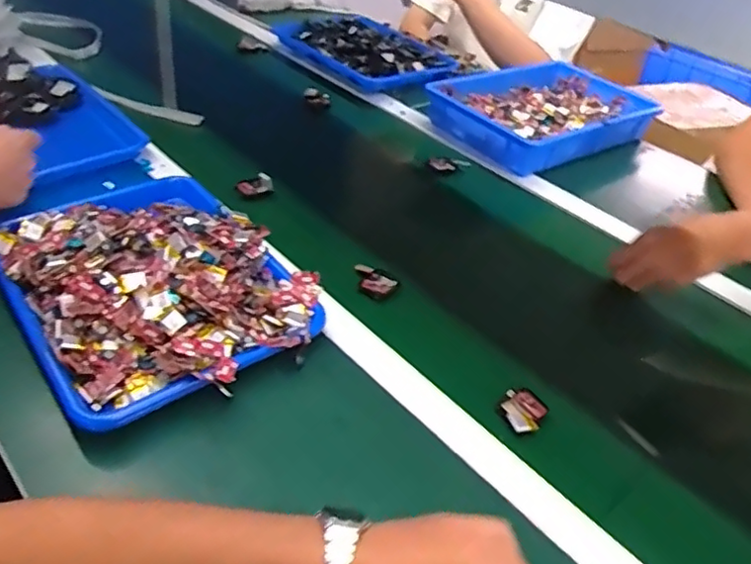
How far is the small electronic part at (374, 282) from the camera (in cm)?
73.4
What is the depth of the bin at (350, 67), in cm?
121.5
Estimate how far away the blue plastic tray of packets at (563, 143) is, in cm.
109.8
